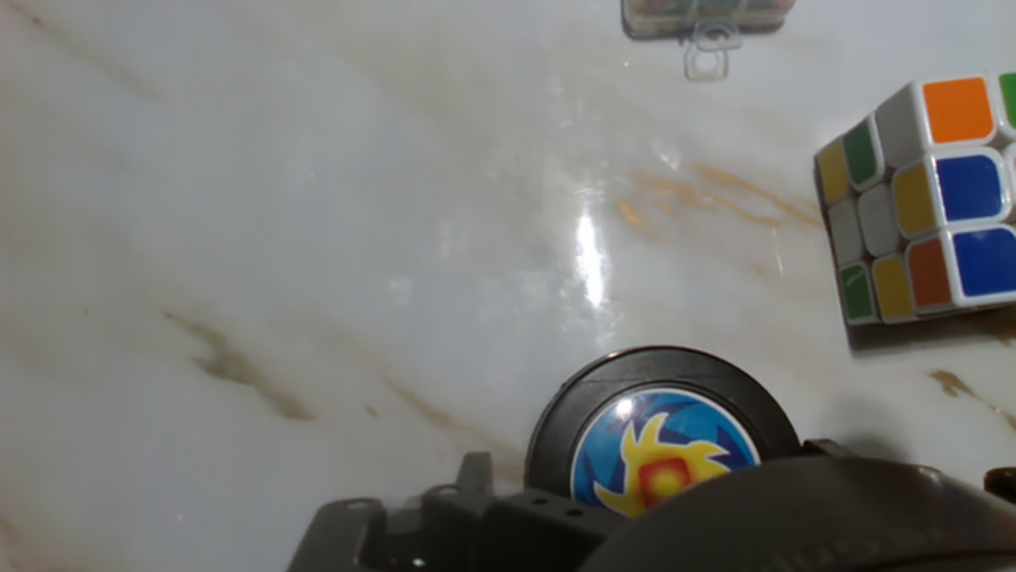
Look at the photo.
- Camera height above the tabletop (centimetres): 22.1
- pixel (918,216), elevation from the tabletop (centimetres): 4.8
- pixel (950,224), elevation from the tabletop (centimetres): 5.7
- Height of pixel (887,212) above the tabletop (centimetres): 3.5
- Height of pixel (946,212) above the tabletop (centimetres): 5.6
